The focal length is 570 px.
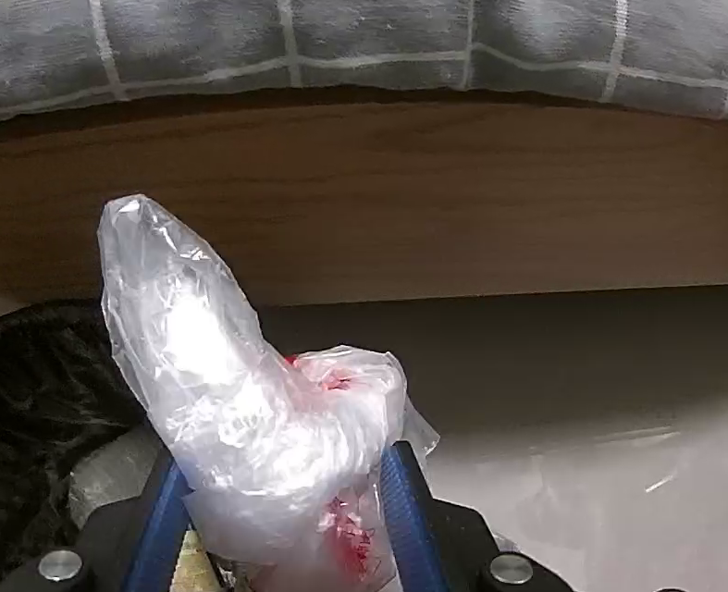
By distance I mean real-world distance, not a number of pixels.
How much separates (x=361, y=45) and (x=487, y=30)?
1.36 inches

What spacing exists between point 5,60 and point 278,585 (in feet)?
0.475

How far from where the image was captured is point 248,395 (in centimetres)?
10.4

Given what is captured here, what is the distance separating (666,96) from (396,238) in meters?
0.146

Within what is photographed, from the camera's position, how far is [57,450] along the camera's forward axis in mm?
422

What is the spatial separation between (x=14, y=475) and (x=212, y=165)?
333 millimetres

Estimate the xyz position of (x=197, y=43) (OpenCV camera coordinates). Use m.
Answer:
(-0.041, -0.065, 0.131)

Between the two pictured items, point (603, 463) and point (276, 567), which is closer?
point (276, 567)

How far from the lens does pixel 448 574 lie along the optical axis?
0.255ft

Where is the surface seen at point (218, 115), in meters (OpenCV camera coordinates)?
(-0.048, -0.062, 0.181)

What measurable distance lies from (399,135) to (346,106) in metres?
0.026

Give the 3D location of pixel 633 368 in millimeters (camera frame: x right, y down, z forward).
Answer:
(307, 78, 592)

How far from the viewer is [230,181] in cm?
21.7

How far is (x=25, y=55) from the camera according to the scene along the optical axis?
120 mm

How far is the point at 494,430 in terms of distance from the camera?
0.555 metres

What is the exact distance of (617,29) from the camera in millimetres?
137

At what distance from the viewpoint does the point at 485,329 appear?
0.596 m

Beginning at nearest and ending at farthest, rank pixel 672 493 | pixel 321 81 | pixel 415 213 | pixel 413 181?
pixel 321 81 → pixel 413 181 → pixel 415 213 → pixel 672 493

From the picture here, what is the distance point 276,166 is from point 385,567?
151 millimetres

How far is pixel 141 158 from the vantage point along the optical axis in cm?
19.7

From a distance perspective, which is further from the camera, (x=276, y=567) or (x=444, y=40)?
(x=444, y=40)

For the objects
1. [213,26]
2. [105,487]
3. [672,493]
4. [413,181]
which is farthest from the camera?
[672,493]

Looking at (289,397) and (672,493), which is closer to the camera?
(289,397)
